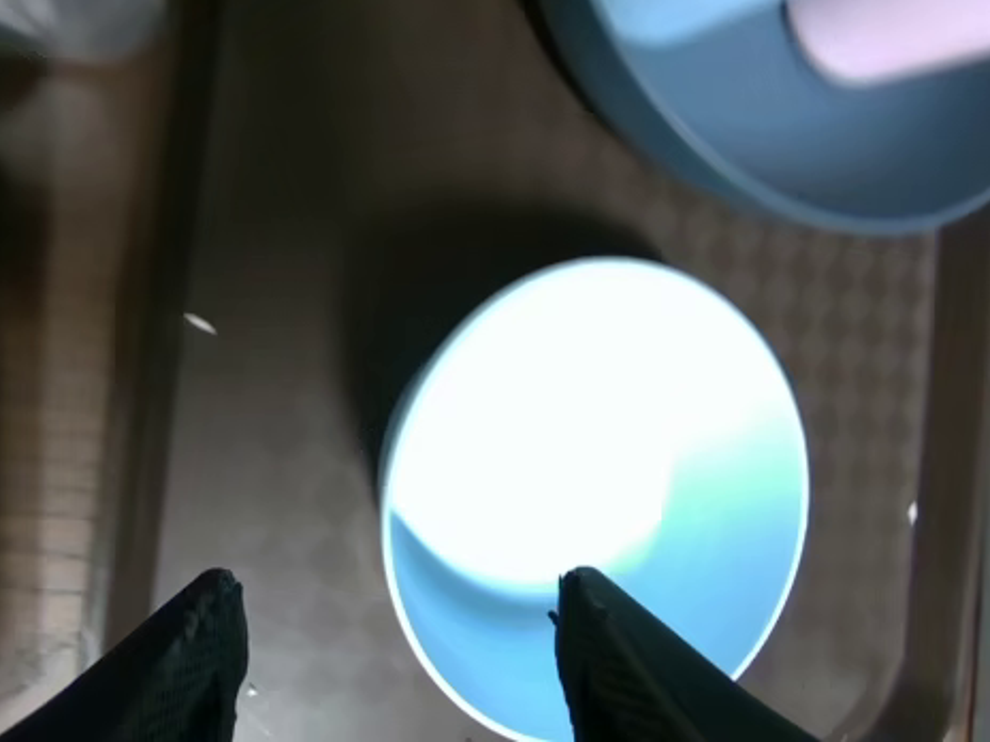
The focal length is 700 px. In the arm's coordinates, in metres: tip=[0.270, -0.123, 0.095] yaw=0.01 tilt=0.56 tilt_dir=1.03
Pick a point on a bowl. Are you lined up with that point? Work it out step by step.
Bowl: at (594, 444)
Where the gripper would land: (275, 487)
Error right in the picture: about 0.097 m
Error up in the picture: about 0.010 m
Picture right, in the arm's axes = (cos(yaw), sin(yaw)) = (cos(0.01), sin(0.01)) = (1.000, 0.010)
Picture up, in the arm's axes = (-sin(yaw), cos(yaw)) = (-0.010, 1.000)
Move = error right * picture right + error up * picture up = 0.097 * (1.000, 0.010) + 0.010 * (-0.010, 1.000) = (0.097, 0.011) m
Target = tip + move = (0.270, -0.123) + (0.097, 0.011) = (0.367, -0.112) m
Length of the move = sqrt(0.097^2 + 0.011^2) = 0.098 m
Lined up (within 0.02 m)? 0.098 >= 0.02, so no
